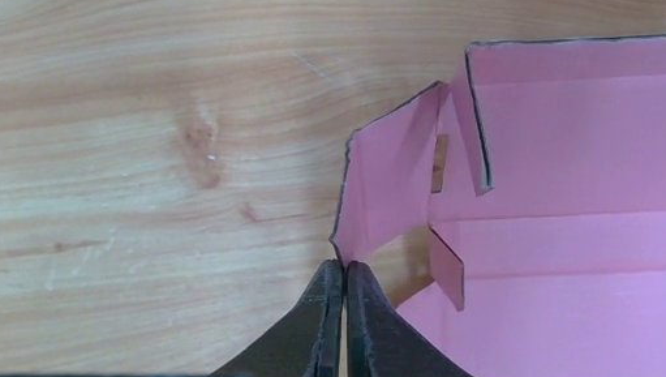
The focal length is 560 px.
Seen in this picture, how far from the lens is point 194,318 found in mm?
223

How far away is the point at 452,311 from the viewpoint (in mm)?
213

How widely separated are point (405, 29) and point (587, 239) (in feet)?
0.352

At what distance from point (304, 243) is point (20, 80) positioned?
0.130 meters

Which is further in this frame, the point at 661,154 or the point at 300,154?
the point at 300,154

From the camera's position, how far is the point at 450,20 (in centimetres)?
22.5

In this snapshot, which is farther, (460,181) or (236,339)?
(236,339)

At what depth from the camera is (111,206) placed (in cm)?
22.5

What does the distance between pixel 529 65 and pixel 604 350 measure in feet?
0.432

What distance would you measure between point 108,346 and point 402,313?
11.7 centimetres

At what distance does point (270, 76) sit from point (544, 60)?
0.120 meters

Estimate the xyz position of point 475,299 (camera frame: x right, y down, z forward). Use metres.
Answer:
(0.054, 0.042, 0.212)

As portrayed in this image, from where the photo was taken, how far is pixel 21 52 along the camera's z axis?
22.7cm

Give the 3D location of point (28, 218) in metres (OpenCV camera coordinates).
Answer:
(-0.121, 0.012, 0.225)

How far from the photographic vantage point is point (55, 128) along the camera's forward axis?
0.226 m

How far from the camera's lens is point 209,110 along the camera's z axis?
0.740 ft

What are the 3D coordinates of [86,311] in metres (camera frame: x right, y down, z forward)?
(-0.097, 0.049, 0.223)

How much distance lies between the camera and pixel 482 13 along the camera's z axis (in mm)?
225

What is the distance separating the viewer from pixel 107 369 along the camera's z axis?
8.76 inches

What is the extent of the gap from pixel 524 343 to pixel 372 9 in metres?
0.143

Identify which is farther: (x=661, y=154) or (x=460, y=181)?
(x=460, y=181)

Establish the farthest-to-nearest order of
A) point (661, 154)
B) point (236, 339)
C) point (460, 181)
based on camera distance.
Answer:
1. point (236, 339)
2. point (460, 181)
3. point (661, 154)

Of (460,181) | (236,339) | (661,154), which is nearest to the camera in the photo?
(661,154)
